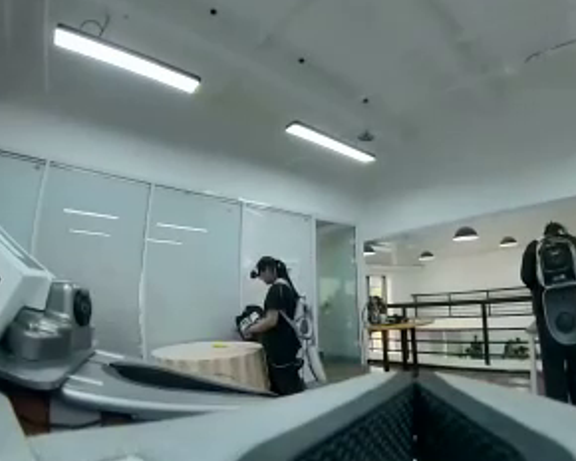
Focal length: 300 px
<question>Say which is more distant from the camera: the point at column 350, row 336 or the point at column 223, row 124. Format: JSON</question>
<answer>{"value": "point at column 350, row 336"}</answer>
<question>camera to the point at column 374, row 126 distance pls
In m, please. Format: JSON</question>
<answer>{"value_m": 3.99}</answer>
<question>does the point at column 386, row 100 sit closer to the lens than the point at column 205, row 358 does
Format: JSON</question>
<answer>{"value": false}</answer>
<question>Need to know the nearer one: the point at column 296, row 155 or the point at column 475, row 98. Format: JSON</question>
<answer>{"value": "point at column 475, row 98"}</answer>
